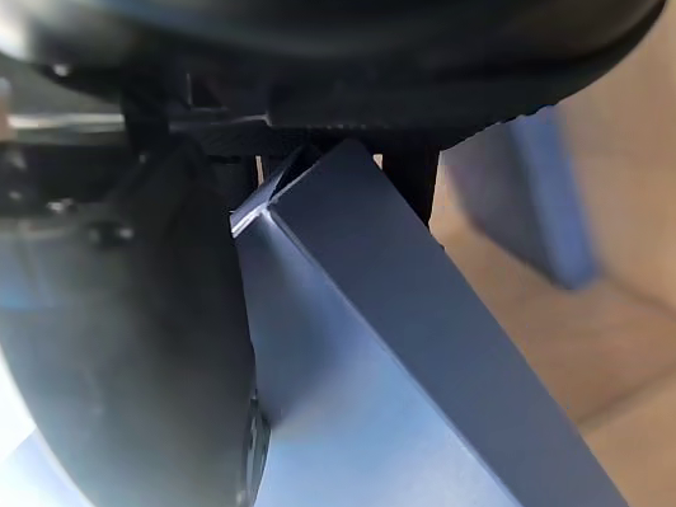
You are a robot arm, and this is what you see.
Q: Is the surface at x=380, y=385 more distant from the camera than 50 millimeters? Reply YES or NO.
A: YES
Q: Is the surface at x=491, y=353 more distant from the camera than 70 millimeters? Reply YES or NO.
A: YES
Q: Is the surface at x=325, y=169 more distant from the camera than 200 millimeters? Reply YES or NO.
A: NO
Q: Is the surface at x=601, y=470 more distant from the camera than 70 millimeters? Reply YES or NO.
A: YES
Q: Is the surface at x=10, y=23 more distant from the camera than 19 millimeters? Reply YES or NO.
A: YES
Q: Is the surface at x=306, y=175 more distant from the camera than 37 millimeters? Reply YES or NO.
A: YES
Q: Need depth of the surface at x=427, y=296 from the camera. Report lengths in millimeters.
A: 91 millimeters
Q: Tell me the distance between the surface at x=601, y=470 and the surface at x=10, y=23. Report lengths in millimeters.
A: 179 millimeters
